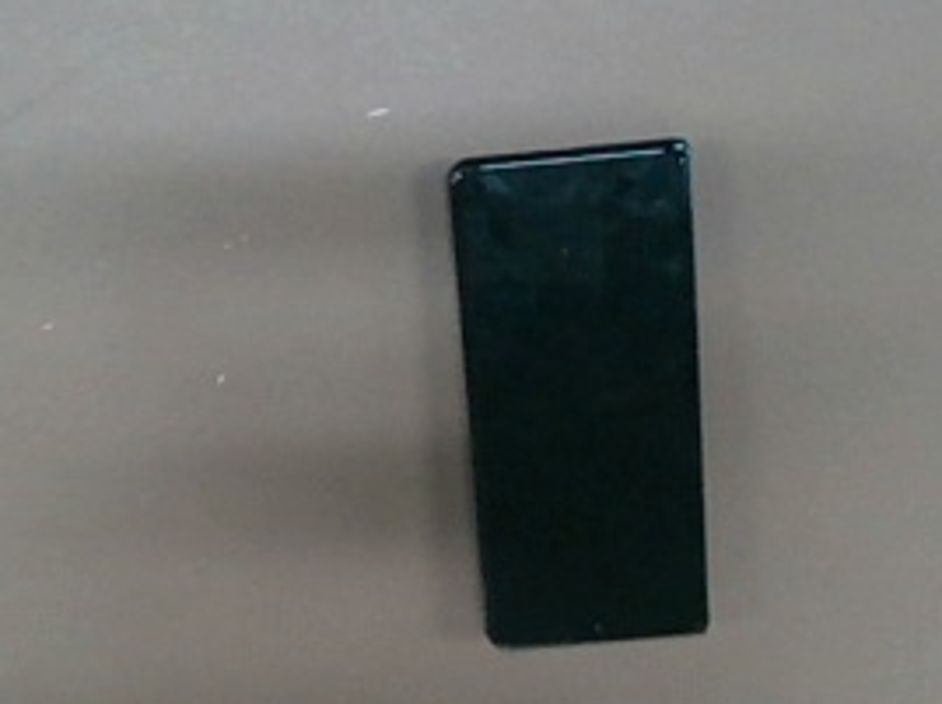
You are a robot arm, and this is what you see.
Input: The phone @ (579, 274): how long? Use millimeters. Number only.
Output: 156
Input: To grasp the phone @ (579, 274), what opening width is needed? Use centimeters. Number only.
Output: 7.0
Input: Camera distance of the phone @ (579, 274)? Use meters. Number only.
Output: 0.403
